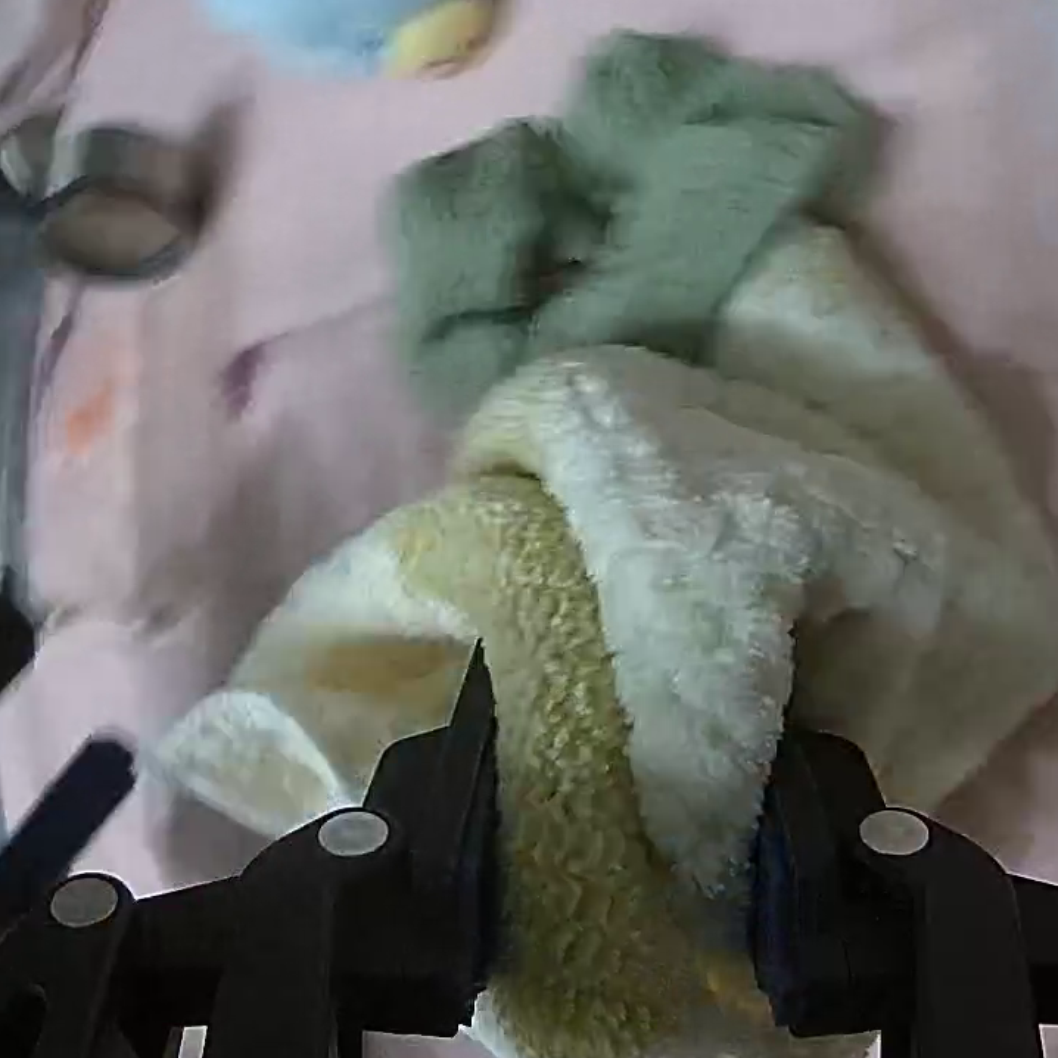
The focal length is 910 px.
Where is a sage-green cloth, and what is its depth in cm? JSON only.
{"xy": [523, 267], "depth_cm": 14.5}
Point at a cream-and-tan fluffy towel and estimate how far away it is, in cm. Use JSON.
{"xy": [678, 553], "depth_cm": 9.4}
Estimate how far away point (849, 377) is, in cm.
12.5
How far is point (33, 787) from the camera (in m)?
0.30
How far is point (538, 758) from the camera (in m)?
0.09
